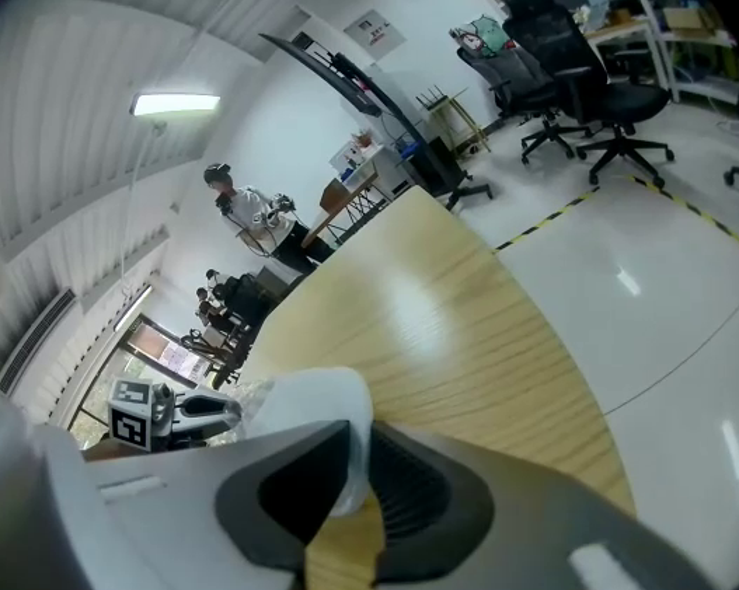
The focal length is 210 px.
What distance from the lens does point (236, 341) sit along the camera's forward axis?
2620mm

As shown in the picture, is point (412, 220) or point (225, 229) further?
point (225, 229)

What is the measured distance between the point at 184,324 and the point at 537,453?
698.7 cm

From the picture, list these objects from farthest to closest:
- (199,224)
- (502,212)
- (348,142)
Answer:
(199,224), (348,142), (502,212)

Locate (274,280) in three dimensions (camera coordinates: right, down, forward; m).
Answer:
(-1.863, -0.296, 3.938)

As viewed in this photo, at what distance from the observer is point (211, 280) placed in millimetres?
2472

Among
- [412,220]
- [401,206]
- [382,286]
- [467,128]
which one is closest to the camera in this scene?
[382,286]

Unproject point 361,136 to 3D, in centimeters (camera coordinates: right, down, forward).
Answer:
(-7.1, -154.5, 182.8)

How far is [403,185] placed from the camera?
9.658 feet

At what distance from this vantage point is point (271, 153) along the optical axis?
2.662 meters

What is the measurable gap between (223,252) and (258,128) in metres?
2.330

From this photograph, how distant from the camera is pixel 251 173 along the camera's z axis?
110.73 inches

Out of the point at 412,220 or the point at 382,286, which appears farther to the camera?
the point at 412,220

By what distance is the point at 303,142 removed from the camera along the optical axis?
259.5cm

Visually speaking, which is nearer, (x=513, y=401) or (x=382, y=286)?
(x=513, y=401)

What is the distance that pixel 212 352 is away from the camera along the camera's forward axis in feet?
7.368

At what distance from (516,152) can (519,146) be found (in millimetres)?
133

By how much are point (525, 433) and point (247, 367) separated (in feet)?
1.931

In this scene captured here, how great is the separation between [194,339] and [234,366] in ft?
2.142

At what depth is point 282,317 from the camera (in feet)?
1.731

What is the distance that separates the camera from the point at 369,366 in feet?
0.614

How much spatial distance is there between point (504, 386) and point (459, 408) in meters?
0.029

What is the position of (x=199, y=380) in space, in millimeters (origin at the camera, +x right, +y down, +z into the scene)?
(-4119, 2000, 4017)
